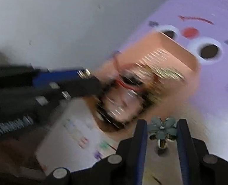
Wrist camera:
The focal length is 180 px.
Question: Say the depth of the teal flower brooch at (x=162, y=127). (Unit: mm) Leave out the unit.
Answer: 122

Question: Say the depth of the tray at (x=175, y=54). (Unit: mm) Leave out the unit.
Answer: 298

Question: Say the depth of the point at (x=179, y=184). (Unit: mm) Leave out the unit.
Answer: 205

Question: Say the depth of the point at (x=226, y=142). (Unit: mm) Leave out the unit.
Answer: 201

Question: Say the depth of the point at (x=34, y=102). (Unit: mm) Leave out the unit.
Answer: 115

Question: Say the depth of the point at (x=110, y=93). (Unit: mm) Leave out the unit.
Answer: 301

